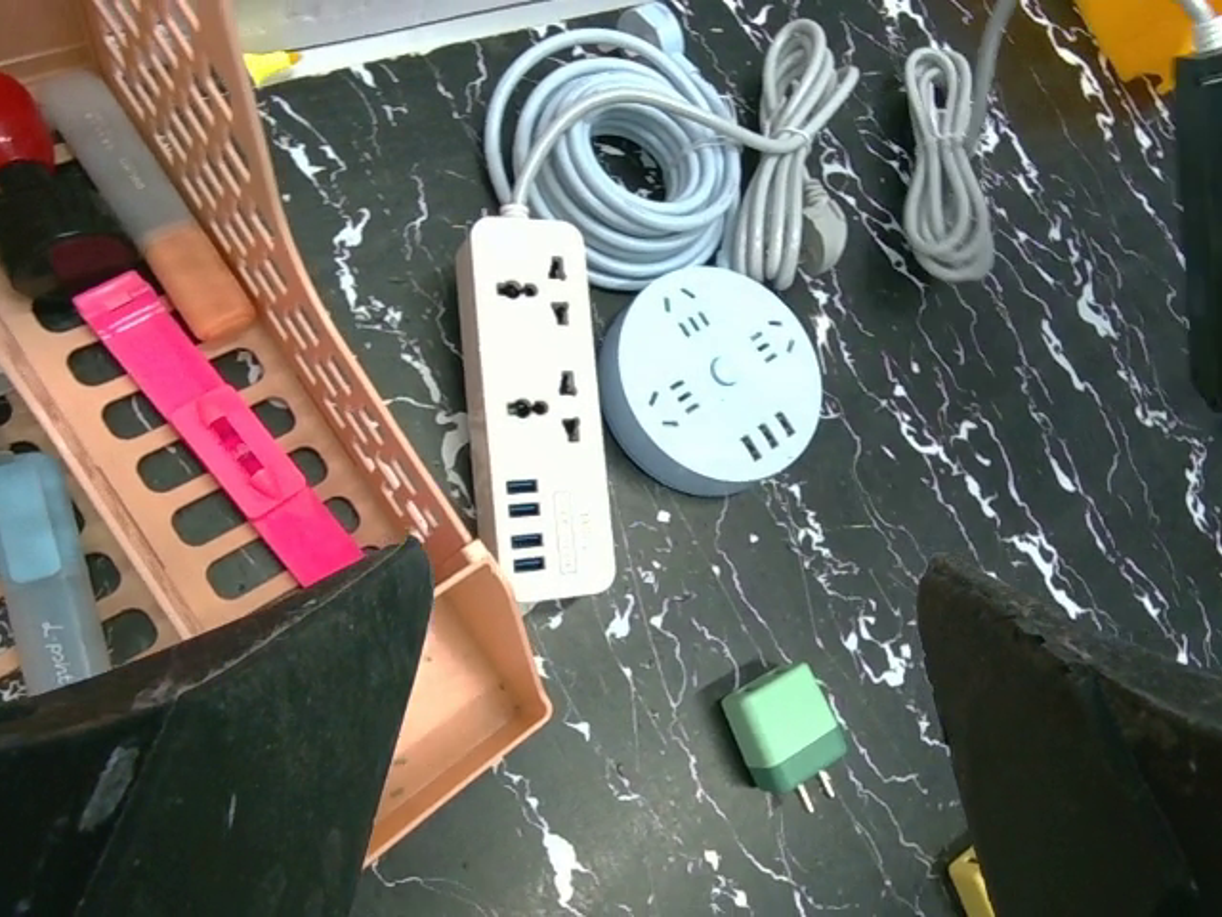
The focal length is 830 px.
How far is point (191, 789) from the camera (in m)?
0.079
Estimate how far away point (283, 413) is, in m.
0.332
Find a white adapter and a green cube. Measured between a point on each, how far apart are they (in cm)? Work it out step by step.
White adapter: pixel (524, 272), depth ≈ 34.1 cm
Green cube: pixel (781, 717), depth ≈ 36.4 cm
Gap across the image ≈ 22.0 cm
Depth gap = 36.4 - 34.1 = 2.3 cm
Total distance = √(gap across the image² + depth gap²) = √(22.0² + 2.3²) = 22.1 cm
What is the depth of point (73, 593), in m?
0.272
